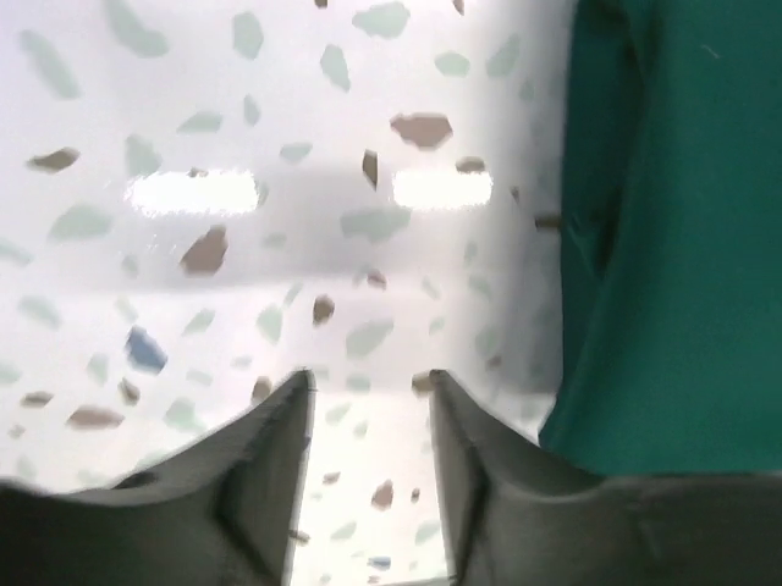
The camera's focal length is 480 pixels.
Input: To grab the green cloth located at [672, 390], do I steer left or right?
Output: Right
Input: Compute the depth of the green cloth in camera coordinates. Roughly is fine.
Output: 17 cm
